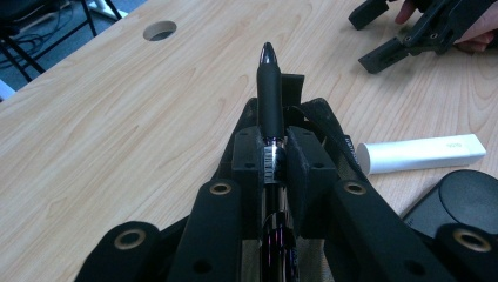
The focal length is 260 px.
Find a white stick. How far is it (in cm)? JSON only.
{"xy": [419, 154], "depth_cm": 19.5}
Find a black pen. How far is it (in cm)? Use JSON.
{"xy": [270, 88], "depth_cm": 13.9}
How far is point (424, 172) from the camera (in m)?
0.206
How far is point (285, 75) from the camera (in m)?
0.167
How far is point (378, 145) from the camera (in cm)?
19.9
